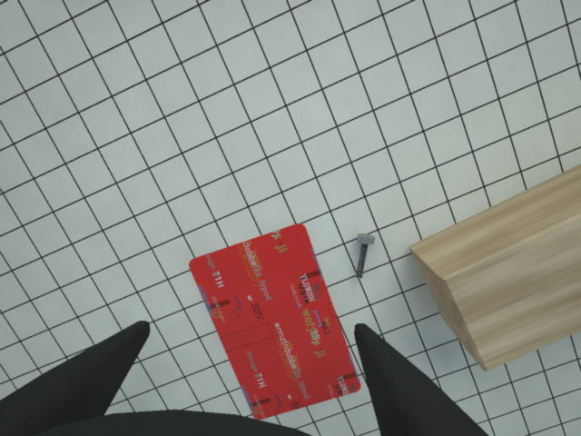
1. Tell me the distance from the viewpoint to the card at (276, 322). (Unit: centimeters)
16.6 cm
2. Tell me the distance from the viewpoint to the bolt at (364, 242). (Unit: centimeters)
15.1 cm
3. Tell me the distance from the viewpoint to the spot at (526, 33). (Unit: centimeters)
13.9 cm
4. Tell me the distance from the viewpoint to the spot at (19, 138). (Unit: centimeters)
15.1 cm
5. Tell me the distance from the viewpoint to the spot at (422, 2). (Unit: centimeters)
13.8 cm
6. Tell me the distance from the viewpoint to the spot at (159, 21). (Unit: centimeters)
14.0 cm
